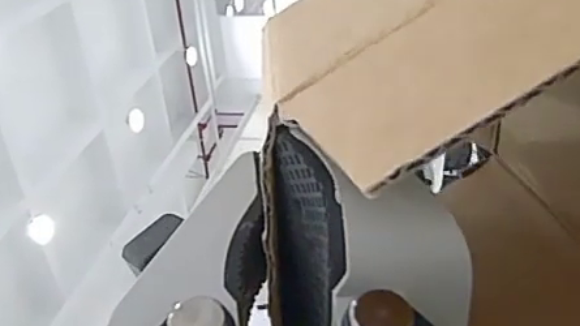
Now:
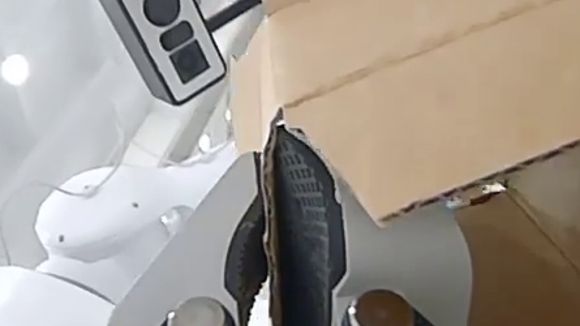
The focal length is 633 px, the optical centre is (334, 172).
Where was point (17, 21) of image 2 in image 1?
[42, 182]
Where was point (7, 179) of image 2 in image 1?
out of view
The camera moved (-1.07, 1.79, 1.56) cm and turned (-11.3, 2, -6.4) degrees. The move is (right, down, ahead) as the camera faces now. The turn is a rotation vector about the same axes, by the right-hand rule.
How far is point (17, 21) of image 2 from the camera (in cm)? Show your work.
In image 1: (42, 182)
Lens distortion: small
With the camera's turn undone = (42, 182) rotated by (11.3, -2, 6.4) degrees = (16, 20)
Shift in x = 16 - 17 = -1 px, too small to triangulate
Depth ≈ 550.0 cm
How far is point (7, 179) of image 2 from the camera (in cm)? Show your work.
In image 1: out of view, so can't triangulate
Depth ≈ 561.8 cm
